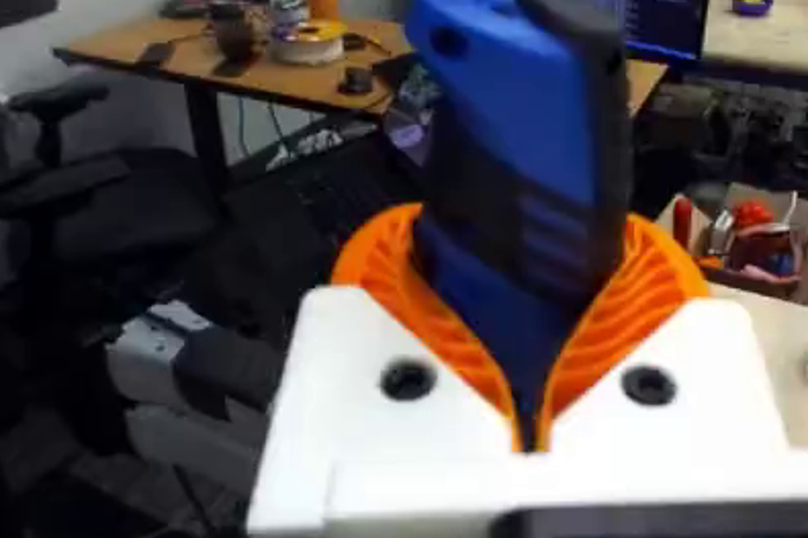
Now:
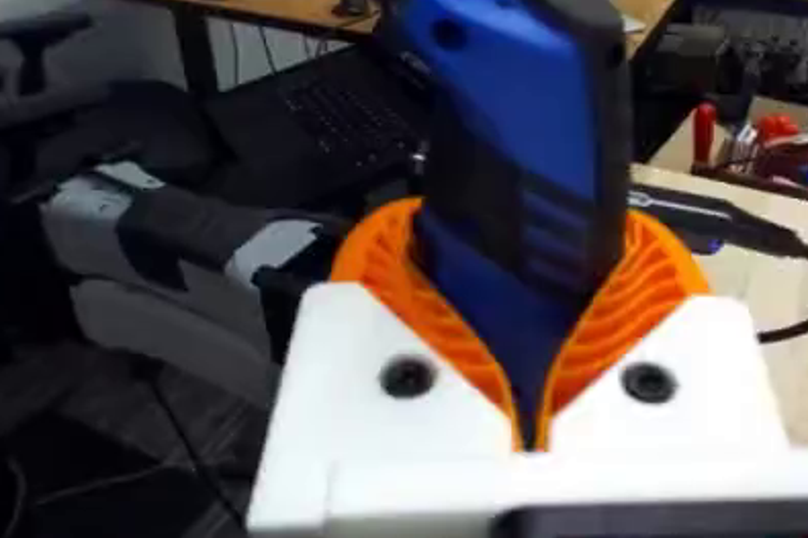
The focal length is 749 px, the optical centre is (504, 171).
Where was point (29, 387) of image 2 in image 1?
[40, 449]
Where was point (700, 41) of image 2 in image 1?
[689, 102]
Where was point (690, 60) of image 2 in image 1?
[679, 120]
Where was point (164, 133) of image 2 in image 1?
[175, 202]
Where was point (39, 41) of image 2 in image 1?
[57, 113]
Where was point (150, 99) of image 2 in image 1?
[161, 166]
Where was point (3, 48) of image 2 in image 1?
[23, 119]
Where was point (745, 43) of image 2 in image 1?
[733, 102]
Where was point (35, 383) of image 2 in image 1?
[45, 445]
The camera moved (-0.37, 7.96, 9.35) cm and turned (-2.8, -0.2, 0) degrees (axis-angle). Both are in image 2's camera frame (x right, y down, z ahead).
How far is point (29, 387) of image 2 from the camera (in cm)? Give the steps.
Same point in image 1: (40, 449)
Lens distortion: small
Without the rotation = (40, 449) rotated by (2.8, 0.2, 0) degrees = (51, 408)
Disparity in x = 51 - 29 = 22 px
Pixels from centre = 51 - 504 = -453 px
Depth = (focal length · move right - pixels from centre · move ahead) / disparity = (749 · (-0.37) - (-453) · 9.35) / 22 = (-277.13 - (-4235.55)) / 22 = 3958.42 / 22 = 179.9 cm
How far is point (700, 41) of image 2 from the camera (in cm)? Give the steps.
Same point in image 1: (689, 102)
Lens distortion: small
Without the rotation = (689, 102) rotated by (2.8, 0.2, 0) degrees = (693, 65)
Disparity in y = 65 - 41 = 24 px
Pixels from centre = 65 - 171 = -106 px
Depth = (focal length · move down - pixels from centre · move ahead) / disparity = (749 · 7.96 - (-106) · 9.35) / 24 = (5962.04 - (-991.1)) / 24 = 6953.14 / 24 = 289.7 cm
